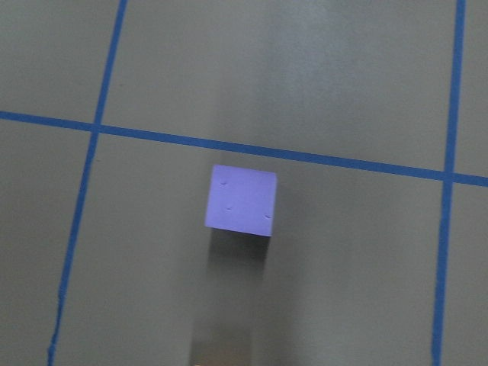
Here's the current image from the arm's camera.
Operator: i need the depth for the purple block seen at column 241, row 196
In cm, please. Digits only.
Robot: 32.7
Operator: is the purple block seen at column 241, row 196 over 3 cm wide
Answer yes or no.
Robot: yes
